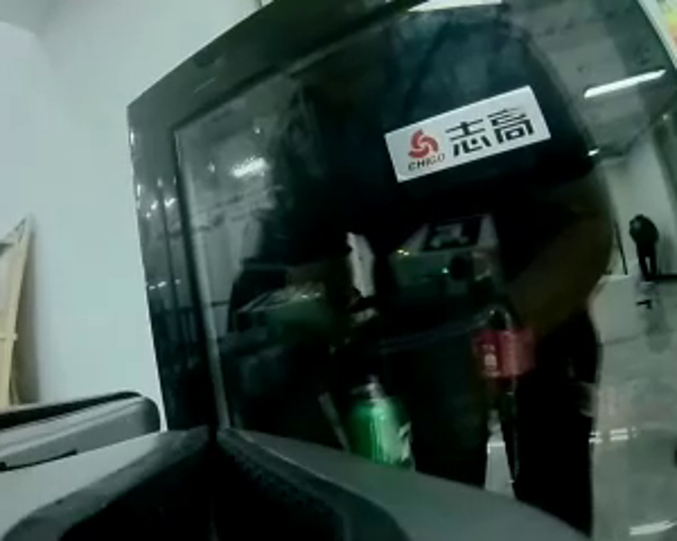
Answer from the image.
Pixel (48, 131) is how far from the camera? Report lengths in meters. Approx. 1.111 m
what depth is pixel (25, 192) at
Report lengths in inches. Approx. 45.8 in
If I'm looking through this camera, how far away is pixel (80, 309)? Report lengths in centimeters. Approx. 101.2 cm
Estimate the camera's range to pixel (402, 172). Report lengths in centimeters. Approx. 15.0 cm
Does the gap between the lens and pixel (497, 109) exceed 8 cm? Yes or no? Yes
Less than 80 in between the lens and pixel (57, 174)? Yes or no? Yes
